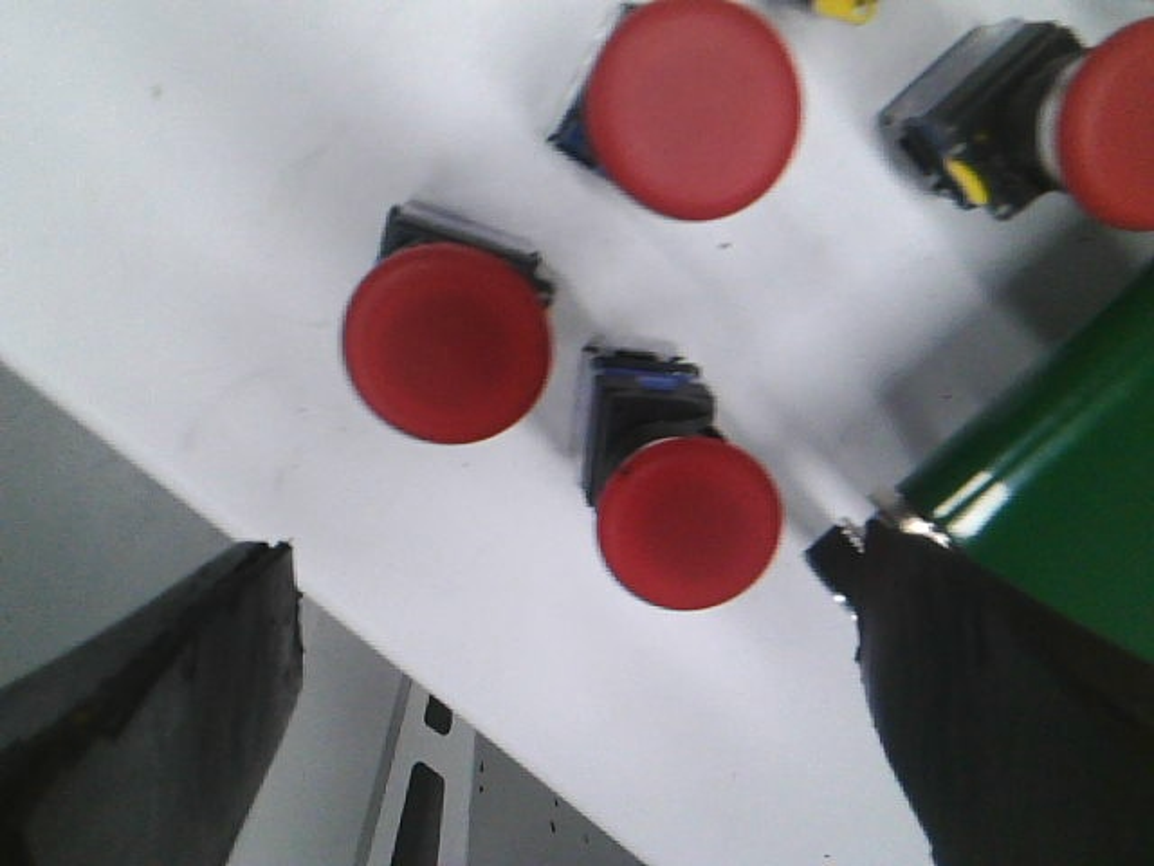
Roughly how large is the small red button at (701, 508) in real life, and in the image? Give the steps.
Physical span ≈ 3.7 cm
Edge pixels: (625, 585), (752, 458)
Apparent span = √((752 − 625)² + (585 − 458)²) = 180 px
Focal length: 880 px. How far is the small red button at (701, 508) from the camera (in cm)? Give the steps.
Depth = focal length × physical span / apparent span = 880 × 3.7 / 180 = 18.1 cm
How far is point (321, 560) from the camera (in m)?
0.25
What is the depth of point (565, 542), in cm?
25.9
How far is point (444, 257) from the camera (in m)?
0.16
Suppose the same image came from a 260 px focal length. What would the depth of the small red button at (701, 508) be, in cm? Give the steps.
Depth = focal length × physical span / apparent span = 260 × 3.7 / 180 = 5.3 cm
